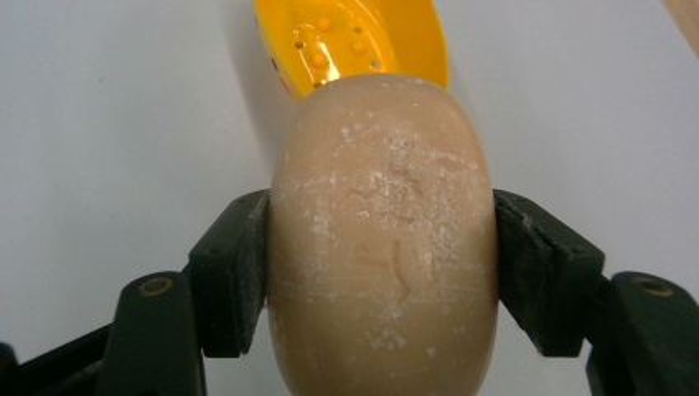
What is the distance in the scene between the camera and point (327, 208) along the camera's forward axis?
0.075 meters

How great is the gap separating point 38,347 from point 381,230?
0.546 feet

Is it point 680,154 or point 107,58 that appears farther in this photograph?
point 680,154

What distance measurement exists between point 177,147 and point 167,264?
5.7 centimetres

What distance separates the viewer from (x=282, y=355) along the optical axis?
78 mm

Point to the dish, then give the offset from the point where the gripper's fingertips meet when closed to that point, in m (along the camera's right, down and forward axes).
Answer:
[355, 38], offset (-0.005, -0.091, 0.078)

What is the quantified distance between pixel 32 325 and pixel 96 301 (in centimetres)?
2.6

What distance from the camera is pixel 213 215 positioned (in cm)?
17.1

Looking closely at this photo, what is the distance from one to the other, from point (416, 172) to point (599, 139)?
0.621ft

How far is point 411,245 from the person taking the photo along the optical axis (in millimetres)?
72

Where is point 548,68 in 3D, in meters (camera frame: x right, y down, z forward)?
(0.121, -0.079, 0.217)

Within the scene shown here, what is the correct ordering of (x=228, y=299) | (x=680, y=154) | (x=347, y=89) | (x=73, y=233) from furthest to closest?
(x=680, y=154) > (x=73, y=233) > (x=347, y=89) > (x=228, y=299)

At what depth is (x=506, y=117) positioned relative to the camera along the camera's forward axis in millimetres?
204

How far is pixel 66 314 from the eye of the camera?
0.504 ft

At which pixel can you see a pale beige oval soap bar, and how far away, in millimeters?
[383,240], 72 millimeters

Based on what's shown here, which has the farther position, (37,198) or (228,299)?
(37,198)

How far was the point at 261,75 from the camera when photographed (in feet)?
0.632

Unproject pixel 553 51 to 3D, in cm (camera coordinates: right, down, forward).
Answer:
(12.6, -9.0, 22.0)

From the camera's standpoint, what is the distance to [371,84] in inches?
3.42
